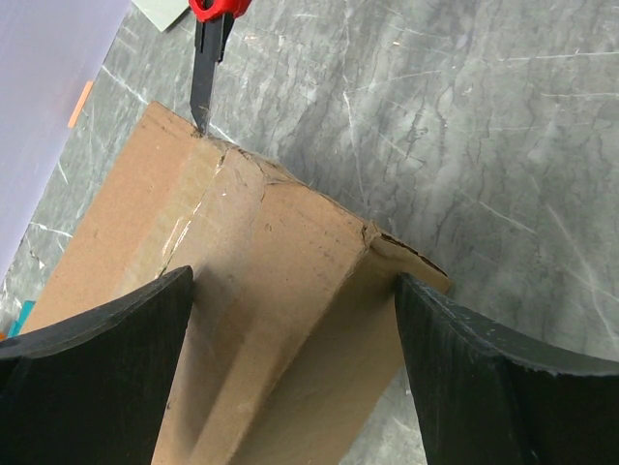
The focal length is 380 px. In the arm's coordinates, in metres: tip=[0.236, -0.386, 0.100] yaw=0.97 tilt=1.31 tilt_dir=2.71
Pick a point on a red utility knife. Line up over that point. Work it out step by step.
Red utility knife: pixel (216, 15)
Where the gripper would land: (293, 280)
Error right in the picture: about -0.022 m
Error up in the picture: about 0.120 m
Picture right, in the arm's axes = (cos(yaw), sin(yaw)) = (cos(0.97), sin(0.97)) = (0.565, 0.825)
Picture up, in the arm's axes = (-sin(yaw), cos(yaw)) = (-0.825, 0.565)
Move = error right * picture right + error up * picture up = -0.022 * (0.565, 0.825) + 0.120 * (-0.825, 0.565) = (-0.111, 0.050) m
Target = tip + move = (0.236, -0.386) + (-0.111, 0.050) = (0.125, -0.336) m
Distance to move = sqrt((-0.111)^2 + 0.050^2) = 0.122 m
Lined up before the move (within 0.02 m)? 0.122 >= 0.02, so no
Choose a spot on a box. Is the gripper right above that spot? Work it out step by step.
Box: pixel (291, 356)
Where the gripper would land: (293, 280)
Error right in the picture: about 0.011 m
Error up in the picture: about -0.030 m
Picture right, in the arm's axes = (cos(yaw), sin(yaw)) = (cos(0.97), sin(0.97)) = (0.565, 0.825)
Picture up, in the arm's axes = (-sin(yaw), cos(yaw)) = (-0.825, 0.565)
Move = error right * picture right + error up * picture up = 0.011 * (0.565, 0.825) + (-0.030) * (-0.825, 0.565) = (0.031, -0.008) m
Target = tip + move = (0.236, -0.386) + (0.031, -0.008) = (0.267, -0.394) m
Distance to move = sqrt(0.031^2 + (-0.008)^2) = 0.032 m
Lined up (within 0.02 m)? 0.032 >= 0.02, so no
